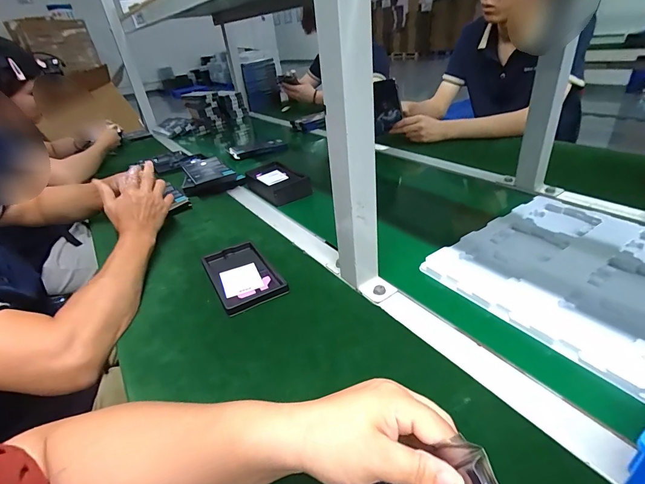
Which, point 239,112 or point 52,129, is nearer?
point 52,129

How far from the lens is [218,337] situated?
42.9cm

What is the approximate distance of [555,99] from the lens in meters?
0.618

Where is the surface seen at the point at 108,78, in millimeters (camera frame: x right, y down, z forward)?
(-1374, -1051, 2191)

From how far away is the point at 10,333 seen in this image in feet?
1.225

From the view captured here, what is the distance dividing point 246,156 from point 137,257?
0.667m

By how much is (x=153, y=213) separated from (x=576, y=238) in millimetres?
679

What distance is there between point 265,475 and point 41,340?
31.7 cm

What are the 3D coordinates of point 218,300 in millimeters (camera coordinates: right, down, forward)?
(-151, 84, 493)

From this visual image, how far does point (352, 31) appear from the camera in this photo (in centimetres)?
32.5

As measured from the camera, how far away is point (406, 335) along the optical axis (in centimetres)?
40.1

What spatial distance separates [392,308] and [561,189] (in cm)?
48.4

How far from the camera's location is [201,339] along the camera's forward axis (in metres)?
0.430

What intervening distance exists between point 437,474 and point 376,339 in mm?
206

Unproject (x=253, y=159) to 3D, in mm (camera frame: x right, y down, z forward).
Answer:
(-224, -269, 1110)

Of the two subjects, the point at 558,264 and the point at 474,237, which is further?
the point at 474,237

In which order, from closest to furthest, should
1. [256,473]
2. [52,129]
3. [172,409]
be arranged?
[256,473] < [172,409] < [52,129]

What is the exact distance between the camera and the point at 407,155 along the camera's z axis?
96.5cm

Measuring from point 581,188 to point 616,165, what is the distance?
73mm

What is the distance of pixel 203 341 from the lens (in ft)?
1.397

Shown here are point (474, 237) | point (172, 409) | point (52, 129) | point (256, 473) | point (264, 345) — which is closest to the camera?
point (256, 473)

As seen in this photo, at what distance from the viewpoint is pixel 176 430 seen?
0.247 m

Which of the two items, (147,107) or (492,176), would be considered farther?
(147,107)
